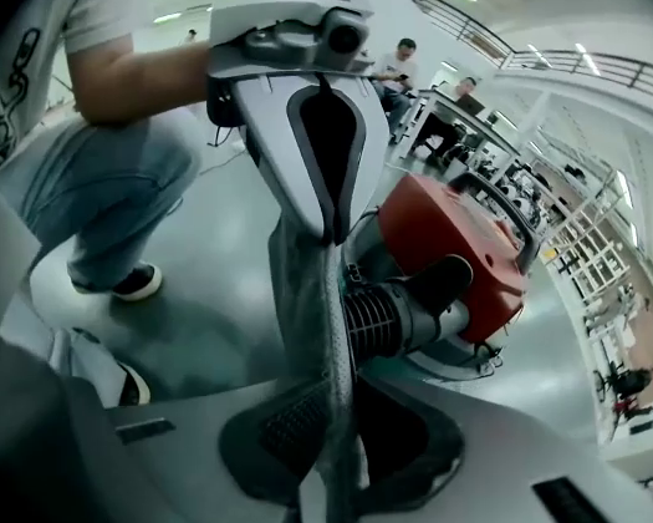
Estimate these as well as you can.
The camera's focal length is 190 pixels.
**Question:** Could you check if the red plastic vacuum cleaner @ <452, 238> is closer to the camera than 34 cm? True or false?
**Answer:** true

**Question:** the spot at pixel <432, 208> further than 10 cm from cam
True or false?
**Answer:** true

**Question:** The spot at pixel <448, 362>: less than 39 cm from camera? True or false?
**Answer:** true

**Question:** Is it more than 10 cm from the camera to the spot at pixel <488, 348>? True or false?
**Answer:** true

**Question:** Please determine whether the spot at pixel <396, 164> is closer to the camera than the spot at pixel <403, 232>. True or false?
**Answer:** false

